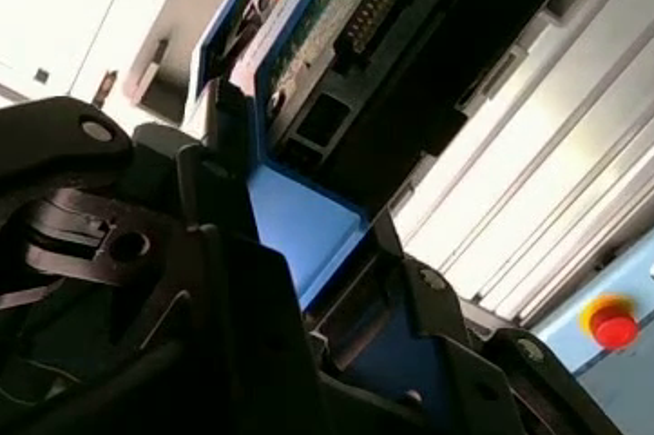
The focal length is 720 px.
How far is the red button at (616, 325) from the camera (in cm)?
46.4
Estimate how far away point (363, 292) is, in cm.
13.3
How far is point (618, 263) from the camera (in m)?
0.491
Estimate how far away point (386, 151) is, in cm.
13.1
